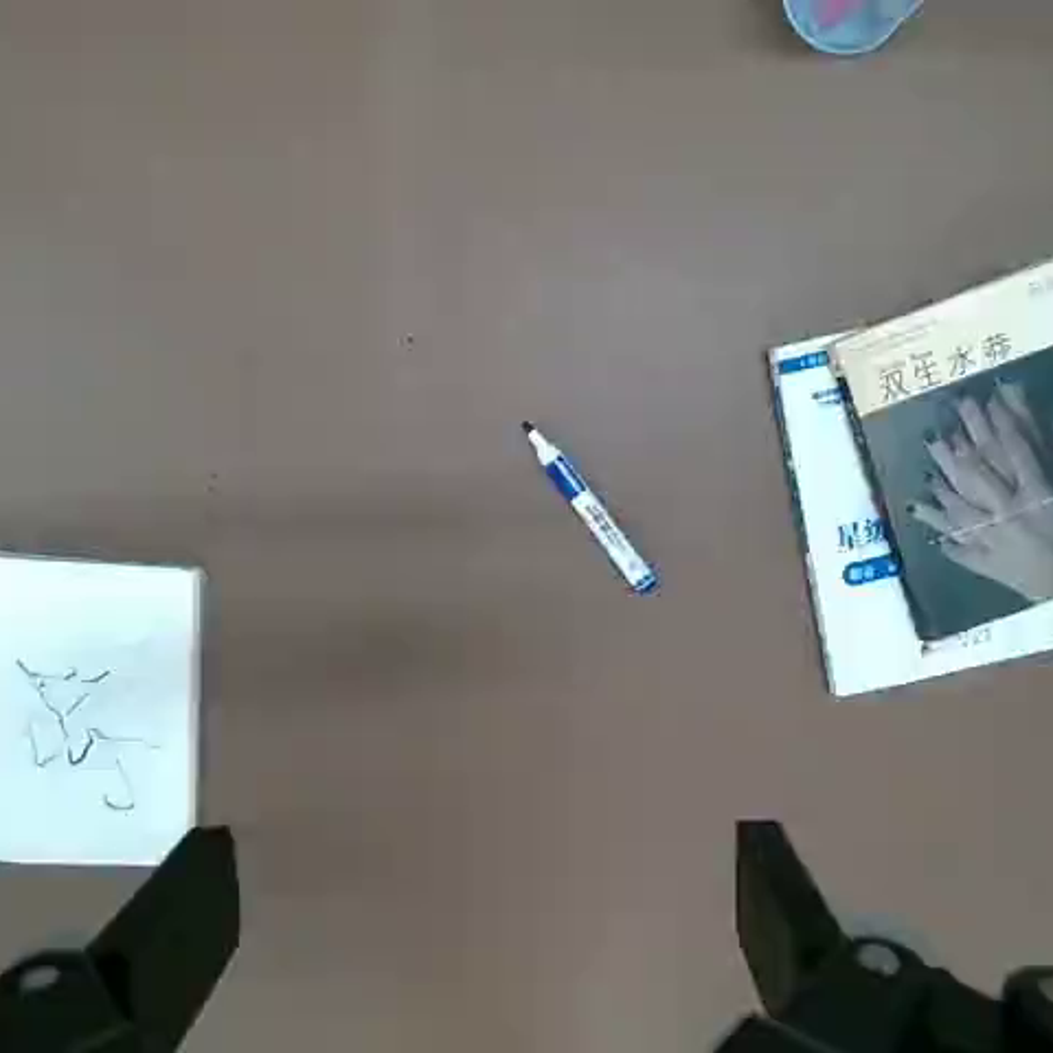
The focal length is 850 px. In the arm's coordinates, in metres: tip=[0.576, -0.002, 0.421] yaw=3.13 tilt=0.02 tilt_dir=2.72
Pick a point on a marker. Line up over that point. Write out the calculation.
Marker: pixel (553, 461)
Going straight down, the gripper lands at: (516, 535)
Offset right in the picture ≈ 0.024 m
Offset up in the picture ≈ 0.049 m
Picture right, in the arm's axes = (cos(yaw), sin(yaw)) = (cos(3.13), sin(3.13)) = (-1.000, 0.012)
Picture up, in the arm's axes = (-sin(yaw), cos(yaw)) = (-0.012, -1.000)
Move = offset right * picture right + offset up * picture up = 0.024 * (-1.000, 0.012) + 0.049 * (-0.012, -1.000) = (-0.025, -0.049) m
Target = tip + move = (0.576, -0.002) + (-0.025, -0.049) = (0.551, -0.051) m
Distance to move = sqrt((-0.025)^2 + (-0.049)^2) = 0.055 m
Lined up before the move (within 0.02 m)? 0.055 >= 0.02, so no
